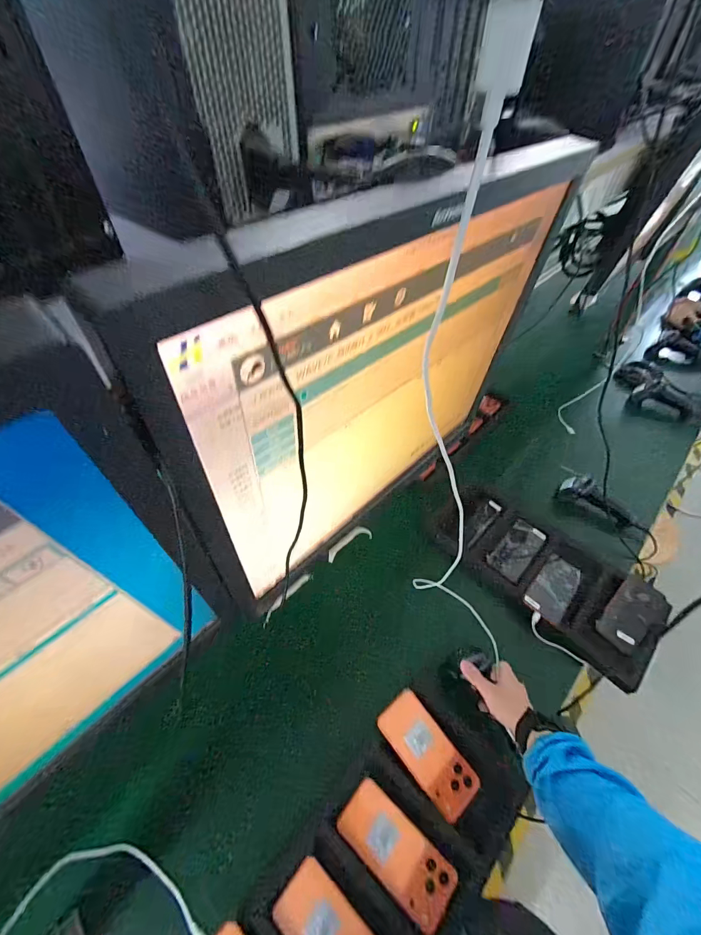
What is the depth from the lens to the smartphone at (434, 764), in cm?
59.5
